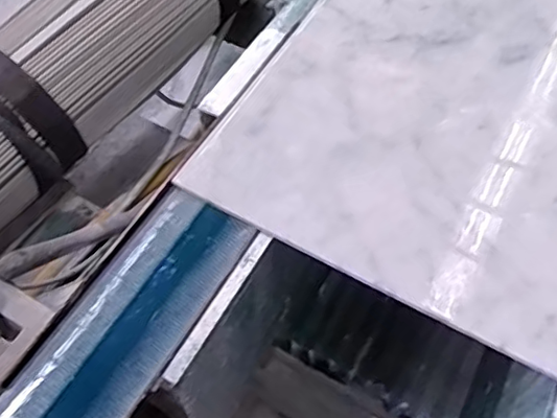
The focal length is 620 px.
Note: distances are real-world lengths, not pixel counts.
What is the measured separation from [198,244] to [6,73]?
1.314ft

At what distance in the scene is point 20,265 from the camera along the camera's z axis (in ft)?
2.208

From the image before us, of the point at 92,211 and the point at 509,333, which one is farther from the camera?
the point at 92,211

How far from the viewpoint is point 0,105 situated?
0.821 metres

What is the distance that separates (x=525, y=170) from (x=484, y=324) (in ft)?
0.633

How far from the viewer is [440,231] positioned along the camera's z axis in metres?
0.676

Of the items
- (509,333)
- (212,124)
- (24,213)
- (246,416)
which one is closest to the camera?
(509,333)

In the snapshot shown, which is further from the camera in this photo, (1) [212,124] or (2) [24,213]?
(2) [24,213]

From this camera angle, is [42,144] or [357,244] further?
[42,144]

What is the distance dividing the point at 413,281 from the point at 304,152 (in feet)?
0.645

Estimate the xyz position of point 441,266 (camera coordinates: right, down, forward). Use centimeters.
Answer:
(16.9, 6.0, 65.4)

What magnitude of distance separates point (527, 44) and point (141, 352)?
2.062 feet

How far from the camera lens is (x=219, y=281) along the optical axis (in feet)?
2.145

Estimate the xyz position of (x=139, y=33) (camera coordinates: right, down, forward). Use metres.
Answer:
(-0.210, -0.265, 0.913)

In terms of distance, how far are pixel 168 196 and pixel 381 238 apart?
241 millimetres

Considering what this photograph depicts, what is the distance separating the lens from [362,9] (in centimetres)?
85.3

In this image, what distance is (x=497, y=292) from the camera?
2.106ft

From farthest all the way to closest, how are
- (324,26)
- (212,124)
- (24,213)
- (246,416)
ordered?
(246,416) → (24,213) → (324,26) → (212,124)

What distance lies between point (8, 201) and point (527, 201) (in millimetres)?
663

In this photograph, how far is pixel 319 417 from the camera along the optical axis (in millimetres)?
1141

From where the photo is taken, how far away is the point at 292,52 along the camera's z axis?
81.0cm

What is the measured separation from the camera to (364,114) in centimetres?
76.3

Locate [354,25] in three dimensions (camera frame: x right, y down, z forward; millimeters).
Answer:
(104, -252, 838)
